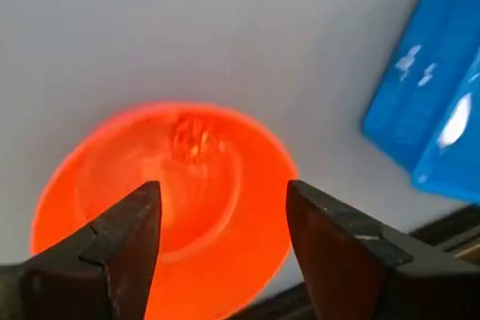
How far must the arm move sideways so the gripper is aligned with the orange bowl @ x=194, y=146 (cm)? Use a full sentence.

The horizontal offset in the image from the tool tip to the orange bowl is 0.9 centimetres to the left.

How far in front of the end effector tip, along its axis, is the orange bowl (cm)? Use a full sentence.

Along the gripper's pointing direction, the orange bowl lies ahead of the fingertips by 6.9 centimetres.

